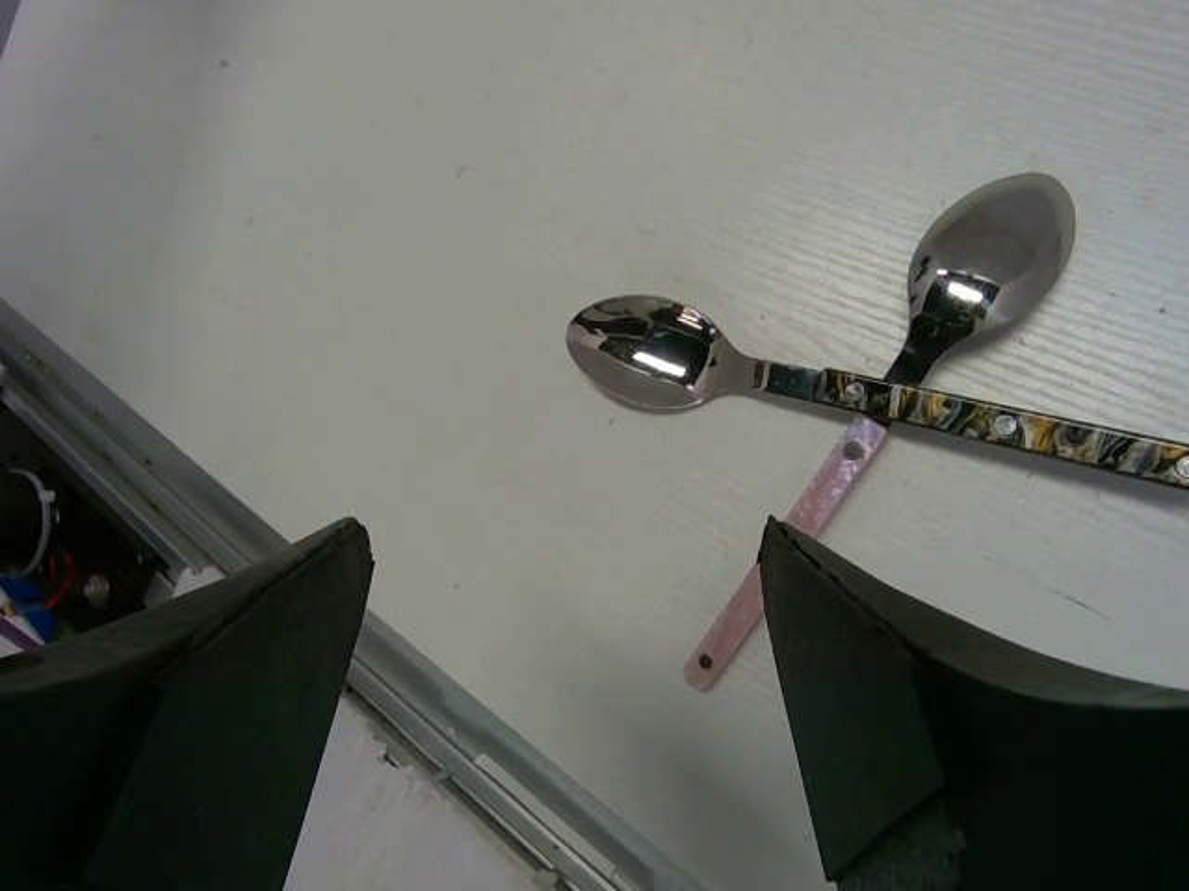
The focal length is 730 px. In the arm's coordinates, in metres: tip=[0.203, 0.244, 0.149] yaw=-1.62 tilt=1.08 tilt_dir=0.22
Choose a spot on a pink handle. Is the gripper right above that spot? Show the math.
Pink handle: pixel (836, 477)
Going straight down, the gripper lands at: (738, 545)
Offset right in the picture ≈ 0.038 m
Offset up in the picture ≈ 0.024 m
Picture right, in the arm's axes = (cos(yaw), sin(yaw)) = (cos(-1.62), sin(-1.62)) = (-0.049, -0.999)
Picture up, in the arm's axes = (-sin(yaw), cos(yaw)) = (0.999, -0.049)
Move = offset right × picture right + offset up × picture up = 0.038 × (-0.049, -0.999) + 0.024 × (0.999, -0.049) = (0.022, -0.039) m
Target = tip + move = (0.203, 0.244) + (0.022, -0.039) = (0.225, 0.205) m
Length of the move = √(0.022² + (-0.039)²) = 0.045 m
Lined up (within 0.02 m)? 0.045 ≥ 0.02, so no
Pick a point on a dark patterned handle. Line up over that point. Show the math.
Dark patterned handle: pixel (1149, 459)
Going straight down, the gripper lands at: (738, 545)
Offset right in the picture ≈ 0.123 m
Offset up in the picture ≈ 0.024 m
Picture right, in the arm's axes = (cos(yaw), sin(yaw)) = (cos(-1.62), sin(-1.62)) = (-0.049, -0.999)
Picture up, in the arm's axes = (-sin(yaw), cos(yaw)) = (0.999, -0.049)
Move = offset right × picture right + offset up × picture up = 0.123 × (-0.049, -0.999) + 0.024 × (0.999, -0.049) = (0.018, -0.124) m
Target = tip + move = (0.203, 0.244) + (0.018, -0.124) = (0.221, 0.120) m
Length of the move = √(0.018² + (-0.124)²) = 0.125 m
Lined up before the move (within 0.02 m)? 0.125 ≥ 0.02, so no
